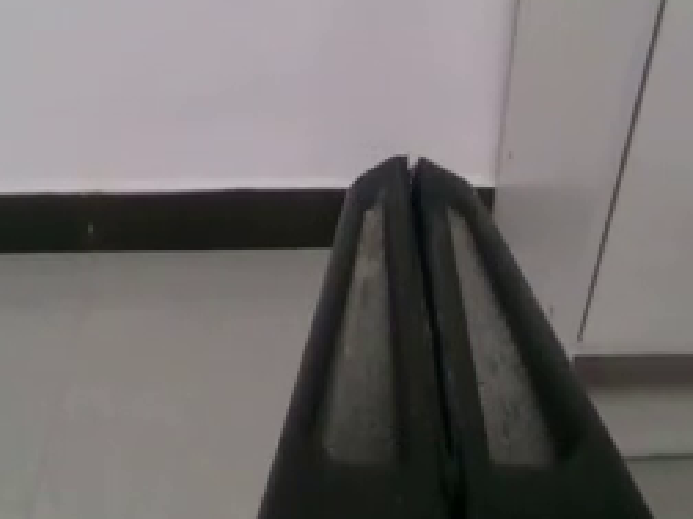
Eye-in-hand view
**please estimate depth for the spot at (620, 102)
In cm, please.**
It's about 40.4 cm away.

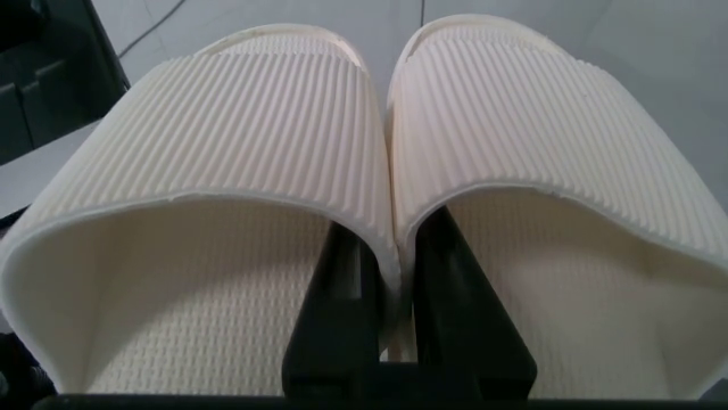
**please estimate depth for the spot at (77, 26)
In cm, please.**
It's about 43.2 cm away.

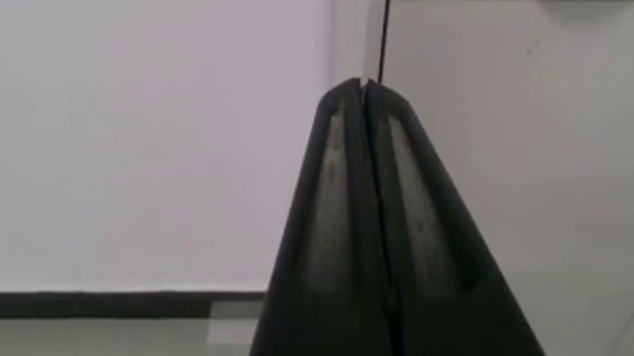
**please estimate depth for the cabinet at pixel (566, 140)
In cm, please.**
It's about 31.9 cm away.

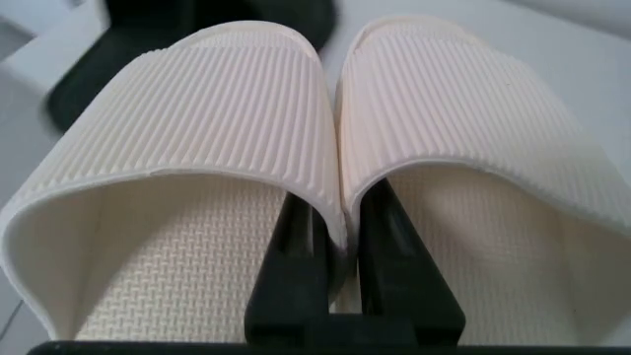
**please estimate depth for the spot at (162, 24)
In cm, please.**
It's about 35.0 cm away.

